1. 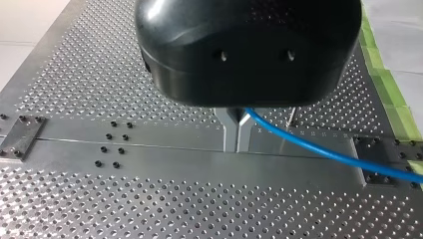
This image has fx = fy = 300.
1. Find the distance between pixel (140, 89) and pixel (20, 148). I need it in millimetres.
244
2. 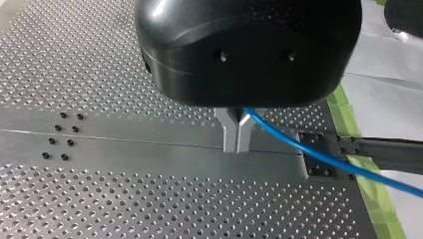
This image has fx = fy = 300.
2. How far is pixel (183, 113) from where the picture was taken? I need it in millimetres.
600
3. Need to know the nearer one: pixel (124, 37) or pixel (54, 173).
pixel (54, 173)
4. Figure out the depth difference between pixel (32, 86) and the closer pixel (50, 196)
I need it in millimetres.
137
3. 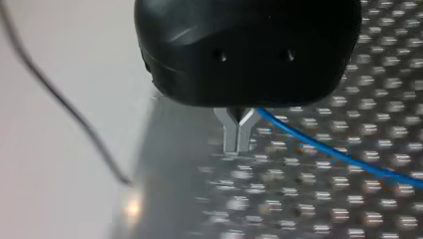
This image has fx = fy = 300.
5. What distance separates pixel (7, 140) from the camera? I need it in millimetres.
210
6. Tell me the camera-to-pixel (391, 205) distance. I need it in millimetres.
186
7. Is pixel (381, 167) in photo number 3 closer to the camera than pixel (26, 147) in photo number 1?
yes
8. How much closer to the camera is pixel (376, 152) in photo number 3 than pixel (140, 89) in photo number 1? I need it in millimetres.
441
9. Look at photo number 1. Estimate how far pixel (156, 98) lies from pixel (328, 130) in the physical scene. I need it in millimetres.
347
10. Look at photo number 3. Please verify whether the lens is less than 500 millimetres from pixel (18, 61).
yes
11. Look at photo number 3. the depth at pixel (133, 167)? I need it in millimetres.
199
